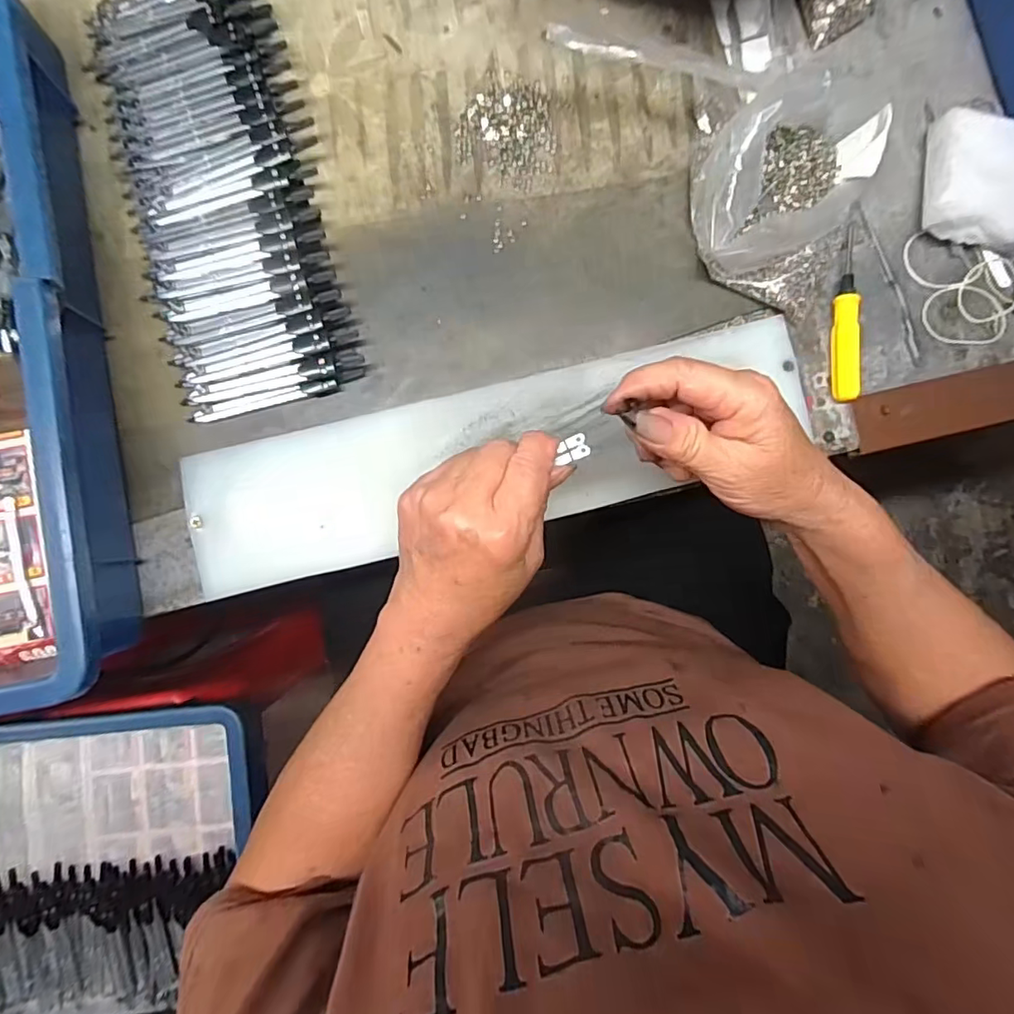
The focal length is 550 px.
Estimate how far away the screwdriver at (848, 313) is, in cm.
36.4
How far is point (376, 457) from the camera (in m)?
0.348
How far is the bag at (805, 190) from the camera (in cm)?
34.9
